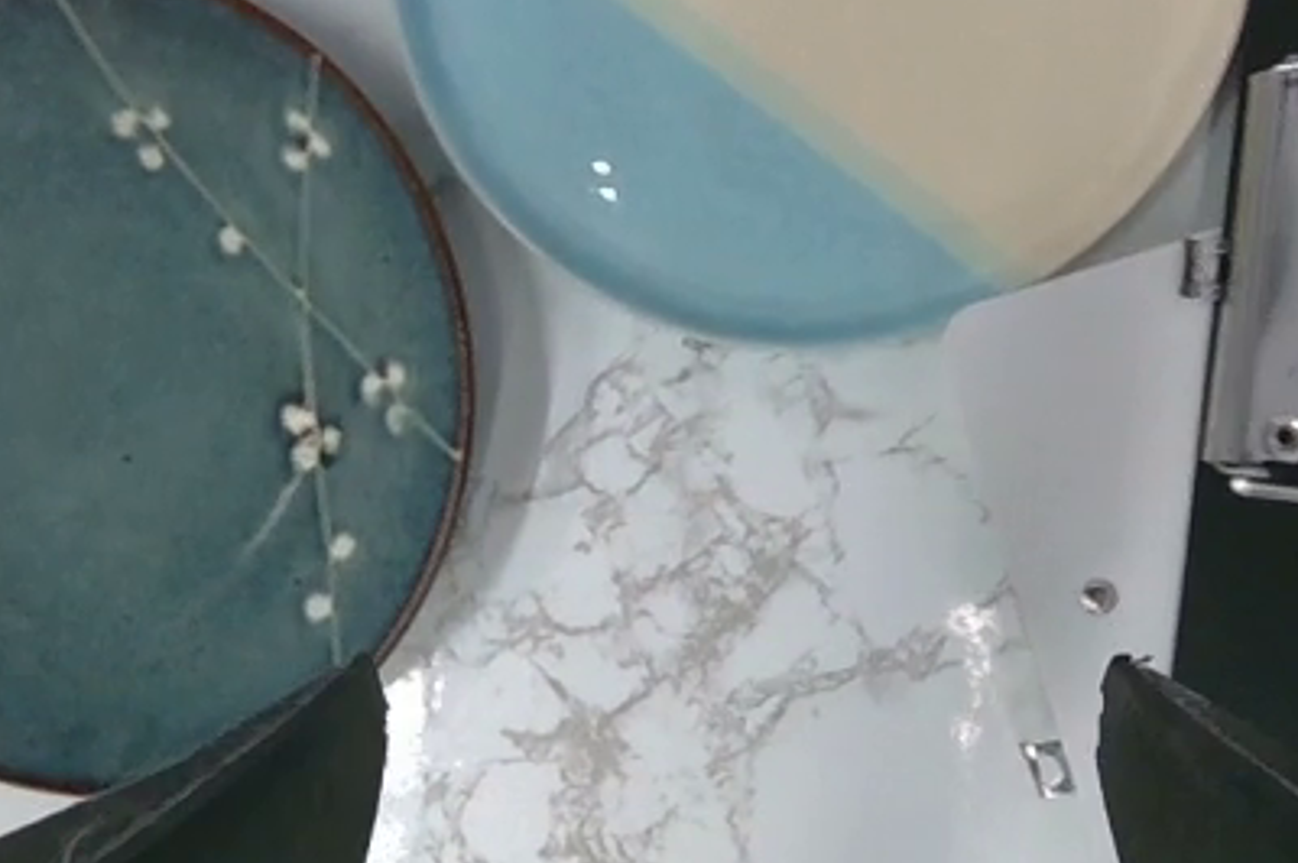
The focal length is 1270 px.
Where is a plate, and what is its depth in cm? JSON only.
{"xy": [812, 34], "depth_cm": 30.6}
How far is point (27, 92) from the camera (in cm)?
32.4
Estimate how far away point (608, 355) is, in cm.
32.9
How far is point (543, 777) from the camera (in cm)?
34.3
